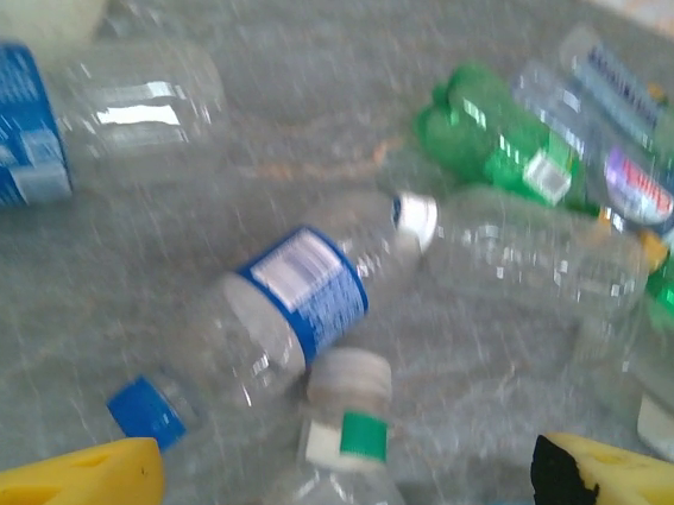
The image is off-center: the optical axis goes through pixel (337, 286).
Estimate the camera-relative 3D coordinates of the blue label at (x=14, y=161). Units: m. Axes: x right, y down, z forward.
(-0.125, -0.049, 0.179)
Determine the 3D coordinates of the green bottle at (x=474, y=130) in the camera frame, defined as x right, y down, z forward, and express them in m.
(0.085, -0.096, 0.287)
